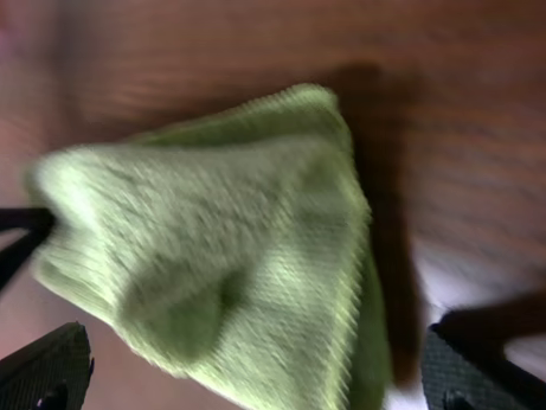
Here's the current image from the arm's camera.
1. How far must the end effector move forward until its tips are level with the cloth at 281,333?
12 millimeters
